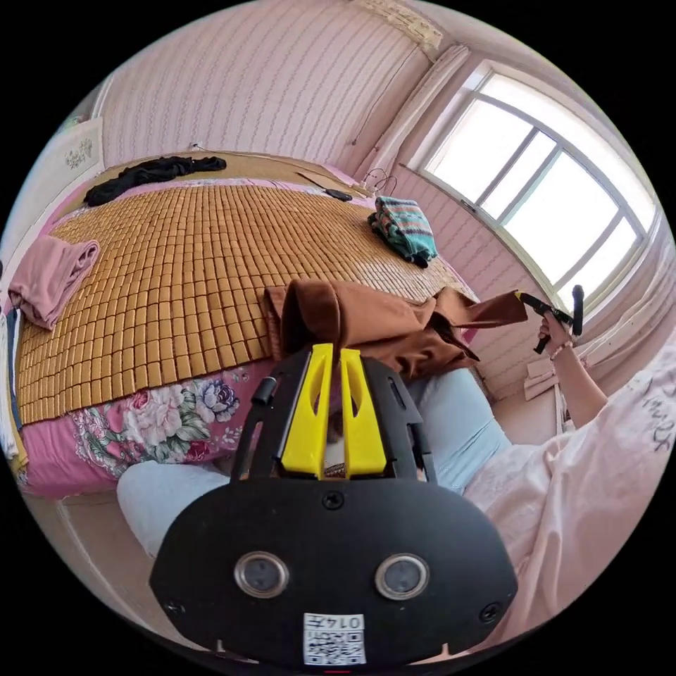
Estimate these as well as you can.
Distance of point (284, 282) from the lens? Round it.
Approx. 42 centimeters
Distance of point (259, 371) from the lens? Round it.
Approx. 30 centimeters
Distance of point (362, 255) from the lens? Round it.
Approx. 65 centimeters
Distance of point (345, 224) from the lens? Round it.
Approx. 75 centimeters
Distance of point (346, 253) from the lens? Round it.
Approx. 61 centimeters
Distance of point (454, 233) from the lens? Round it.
Approx. 143 centimeters
